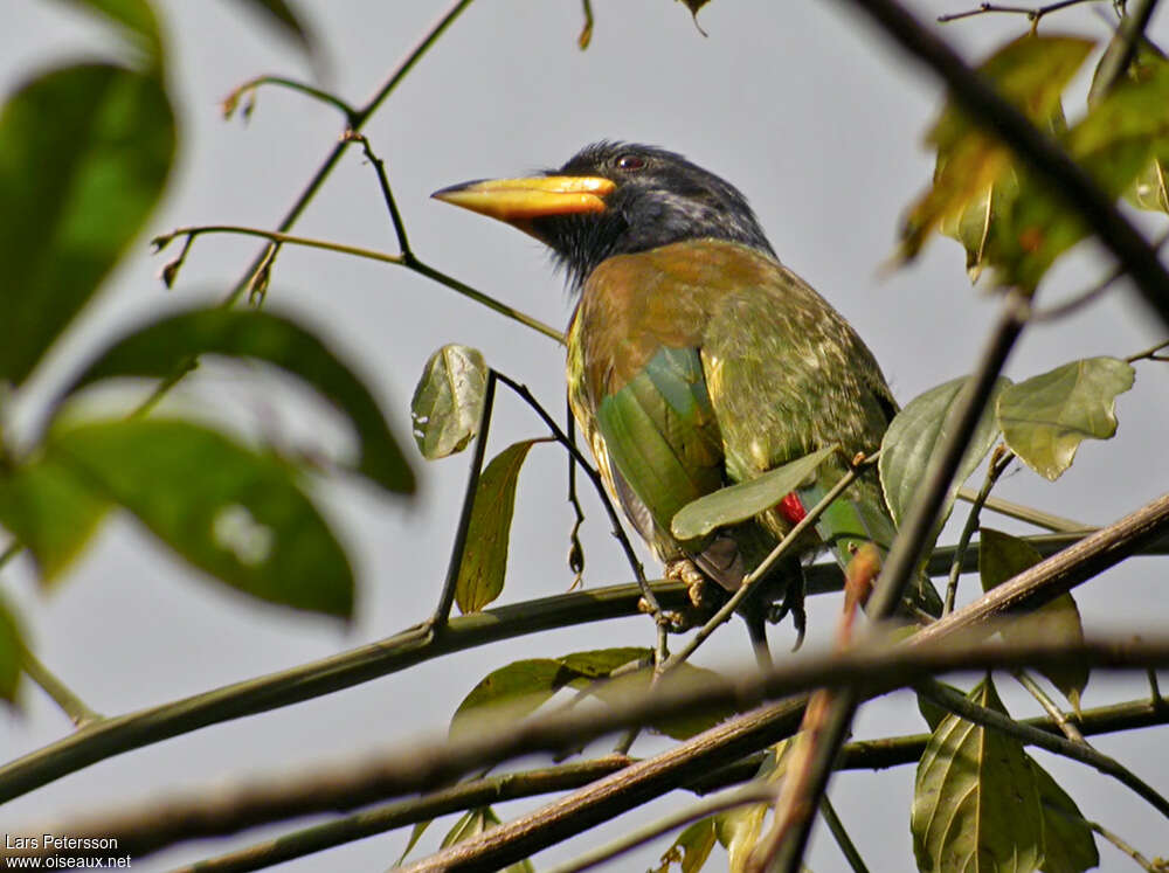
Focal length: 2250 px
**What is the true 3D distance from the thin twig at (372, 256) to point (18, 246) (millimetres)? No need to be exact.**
264 mm

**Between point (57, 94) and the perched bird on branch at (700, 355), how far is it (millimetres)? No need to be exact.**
428 mm

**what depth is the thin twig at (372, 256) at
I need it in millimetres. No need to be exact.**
586 mm

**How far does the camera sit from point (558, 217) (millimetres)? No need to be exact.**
941 mm

